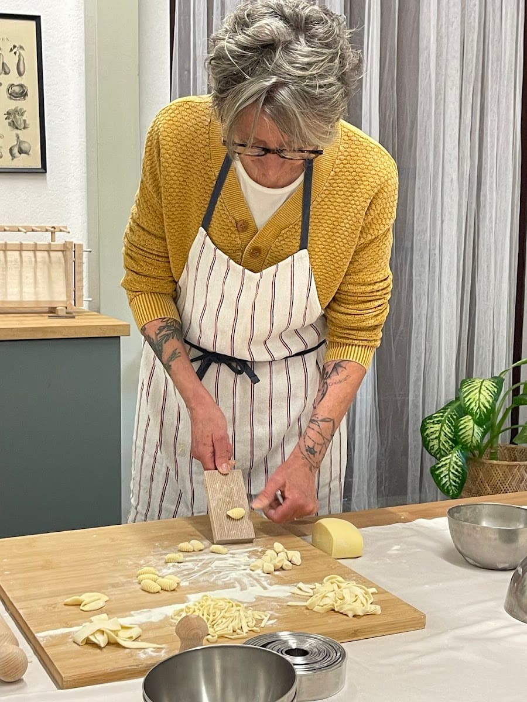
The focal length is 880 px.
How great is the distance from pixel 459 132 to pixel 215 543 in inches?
87.4

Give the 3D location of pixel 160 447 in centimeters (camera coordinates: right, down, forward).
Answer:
(-20, 19, 175)

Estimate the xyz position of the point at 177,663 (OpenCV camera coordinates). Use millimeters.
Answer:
(-80, 291, 823)

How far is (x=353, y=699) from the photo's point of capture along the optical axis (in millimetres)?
891

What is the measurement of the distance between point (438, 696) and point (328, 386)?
76 centimetres

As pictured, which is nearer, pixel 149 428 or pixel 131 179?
pixel 149 428

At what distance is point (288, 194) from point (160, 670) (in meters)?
0.95

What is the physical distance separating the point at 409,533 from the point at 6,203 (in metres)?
1.91

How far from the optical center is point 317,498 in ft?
5.66

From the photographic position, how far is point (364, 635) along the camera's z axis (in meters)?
1.05

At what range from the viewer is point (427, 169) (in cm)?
307

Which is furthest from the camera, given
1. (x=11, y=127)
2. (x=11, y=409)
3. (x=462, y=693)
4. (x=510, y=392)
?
(x=510, y=392)

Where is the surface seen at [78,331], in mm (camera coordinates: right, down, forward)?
(-483, -51, 2309)

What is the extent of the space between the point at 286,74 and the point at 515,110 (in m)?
2.20

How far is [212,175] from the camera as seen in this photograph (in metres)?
1.55

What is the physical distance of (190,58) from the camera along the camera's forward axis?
8.97 feet

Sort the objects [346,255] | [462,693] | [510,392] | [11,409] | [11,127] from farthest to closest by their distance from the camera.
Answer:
[510,392] > [11,127] > [11,409] > [346,255] > [462,693]

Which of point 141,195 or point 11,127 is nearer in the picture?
point 141,195

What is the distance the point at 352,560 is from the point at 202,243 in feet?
2.03

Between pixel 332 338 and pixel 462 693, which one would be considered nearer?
pixel 462 693

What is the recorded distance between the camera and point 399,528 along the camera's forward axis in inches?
56.0

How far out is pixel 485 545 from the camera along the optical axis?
1.24 m

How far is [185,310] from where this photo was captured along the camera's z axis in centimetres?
168
